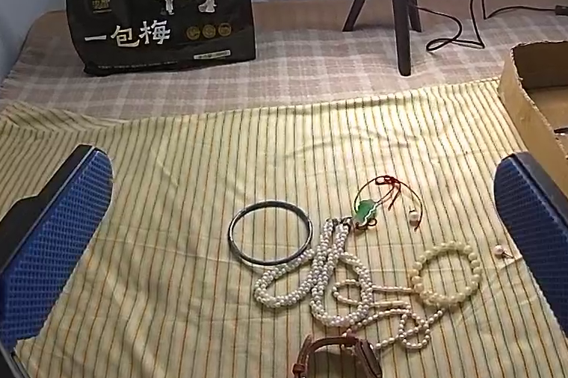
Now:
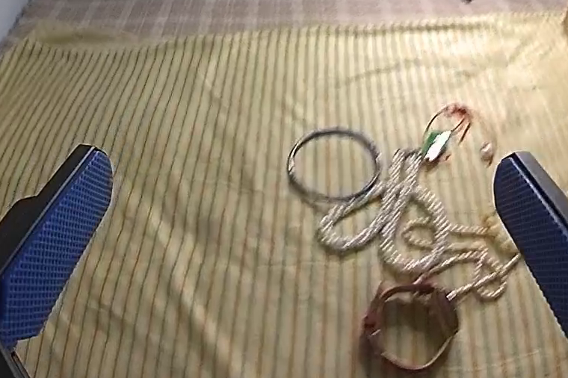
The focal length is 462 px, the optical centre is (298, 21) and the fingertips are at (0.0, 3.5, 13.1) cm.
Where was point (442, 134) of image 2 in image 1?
[371, 202]
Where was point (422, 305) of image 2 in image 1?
[350, 355]
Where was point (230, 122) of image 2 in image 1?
[178, 196]
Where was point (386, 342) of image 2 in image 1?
out of view
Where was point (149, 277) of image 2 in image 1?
[106, 330]
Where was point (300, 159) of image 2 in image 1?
[240, 228]
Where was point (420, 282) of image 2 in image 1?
[347, 335]
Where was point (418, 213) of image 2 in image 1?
[347, 274]
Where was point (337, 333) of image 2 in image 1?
out of view
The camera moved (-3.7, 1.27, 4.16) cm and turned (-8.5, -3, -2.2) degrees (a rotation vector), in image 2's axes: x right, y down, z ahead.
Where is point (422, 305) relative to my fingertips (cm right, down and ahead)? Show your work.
In image 1: (350, 355)
Lens distortion: too large to triangulate
Depth ≈ 24.6 cm
Right of the camera ≈ 7.9 cm
Down from the camera ≈ 18.1 cm
Offset = (right, down, depth) − fingertips = (7.9, 18.1, 24.6) − (0.0, 3.5, 13.1) = (7.9, 14.6, 11.5) cm
Between the fingers? no
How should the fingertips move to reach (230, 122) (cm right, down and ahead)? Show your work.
In image 1: (178, 196)
Lens distortion: too large to triangulate
Depth ≈ 37.2 cm
Right of the camera ≈ -5.6 cm
Down from the camera ≈ 8.3 cm
Offset = (right, down, depth) − fingertips = (-5.6, 8.3, 37.2) − (0.0, 3.5, 13.1) = (-5.6, 4.8, 24.1) cm
Between the fingers? no
